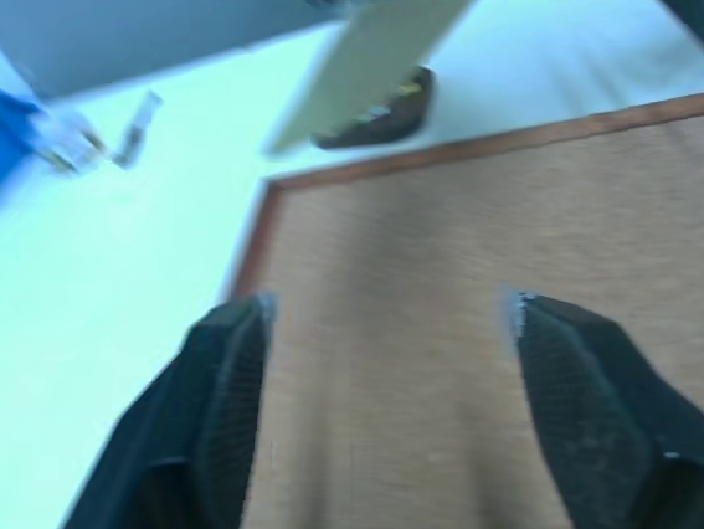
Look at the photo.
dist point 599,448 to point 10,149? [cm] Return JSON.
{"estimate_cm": 68.7}

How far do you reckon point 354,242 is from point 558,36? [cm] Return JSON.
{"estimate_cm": 25.0}

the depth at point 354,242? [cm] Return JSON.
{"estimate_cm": 28.5}

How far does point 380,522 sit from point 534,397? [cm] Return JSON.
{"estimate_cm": 10.8}

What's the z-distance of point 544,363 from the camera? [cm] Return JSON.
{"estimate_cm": 8.7}

